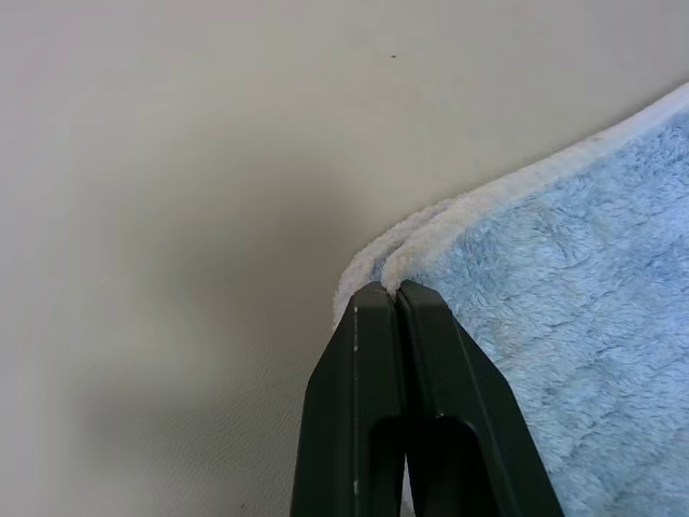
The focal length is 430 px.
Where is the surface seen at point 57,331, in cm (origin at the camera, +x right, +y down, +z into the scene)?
(-7.5, 1.9, 11.0)

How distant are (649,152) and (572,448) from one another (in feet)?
0.31

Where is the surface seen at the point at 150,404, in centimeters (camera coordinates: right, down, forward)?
(-4.9, 3.7, 10.7)

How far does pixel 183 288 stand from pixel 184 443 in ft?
0.13

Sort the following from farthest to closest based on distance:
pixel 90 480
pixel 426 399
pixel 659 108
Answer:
pixel 659 108 > pixel 90 480 > pixel 426 399

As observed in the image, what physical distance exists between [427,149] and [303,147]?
0.138 ft

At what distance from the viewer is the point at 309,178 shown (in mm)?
135

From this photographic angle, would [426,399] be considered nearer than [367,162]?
Yes

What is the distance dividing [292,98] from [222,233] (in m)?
0.05

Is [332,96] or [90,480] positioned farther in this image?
[332,96]

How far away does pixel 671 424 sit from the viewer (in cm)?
10.9

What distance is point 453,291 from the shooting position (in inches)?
4.09

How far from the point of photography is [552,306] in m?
0.11

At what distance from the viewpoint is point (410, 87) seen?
15.2 cm

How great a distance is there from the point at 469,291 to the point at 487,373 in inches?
1.63

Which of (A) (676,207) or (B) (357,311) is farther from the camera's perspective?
(A) (676,207)

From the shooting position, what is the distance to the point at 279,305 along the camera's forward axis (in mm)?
118

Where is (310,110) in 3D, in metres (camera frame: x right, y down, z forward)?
(-0.012, -0.051, 0.145)

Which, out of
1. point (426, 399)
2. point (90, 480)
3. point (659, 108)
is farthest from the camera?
point (659, 108)

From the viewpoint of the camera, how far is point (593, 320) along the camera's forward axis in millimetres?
111

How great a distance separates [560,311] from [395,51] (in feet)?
0.35

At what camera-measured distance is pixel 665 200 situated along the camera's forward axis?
0.13 meters

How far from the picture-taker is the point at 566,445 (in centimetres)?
10.2
